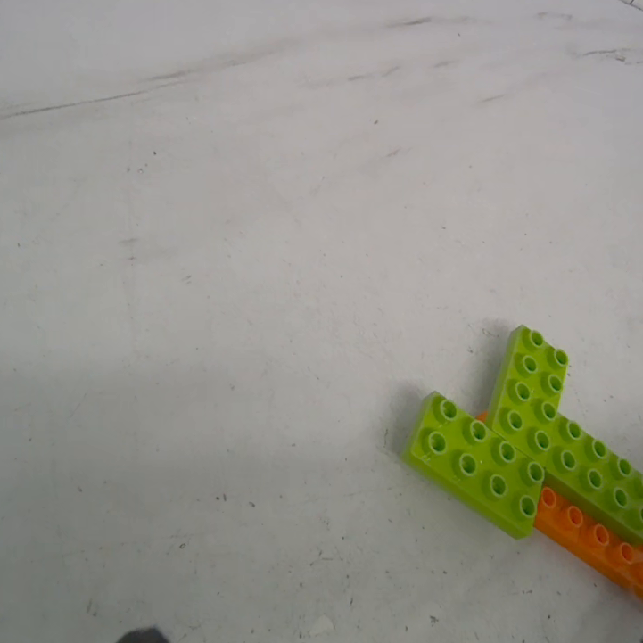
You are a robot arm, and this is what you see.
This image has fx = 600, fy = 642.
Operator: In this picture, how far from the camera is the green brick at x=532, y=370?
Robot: That's 0.289 m.
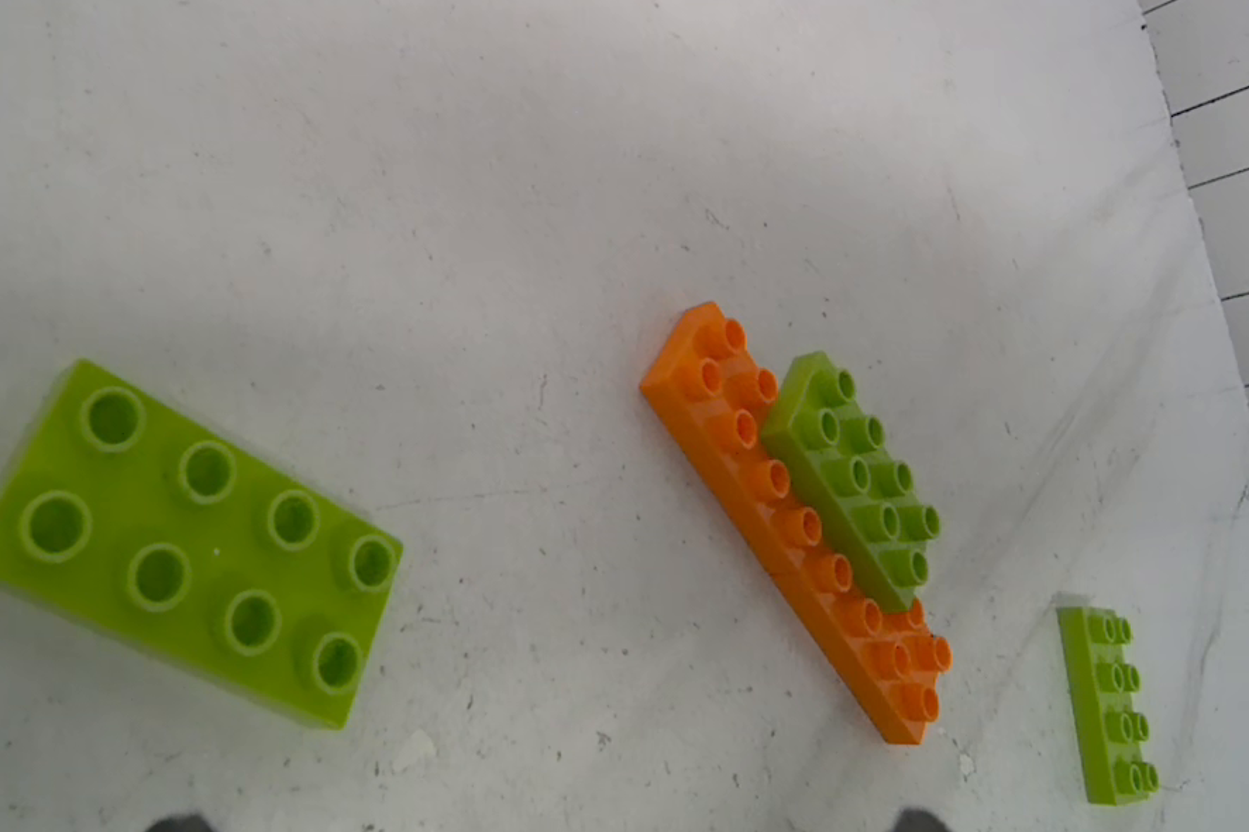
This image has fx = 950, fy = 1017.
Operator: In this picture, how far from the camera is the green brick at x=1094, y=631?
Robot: That's 0.360 m.
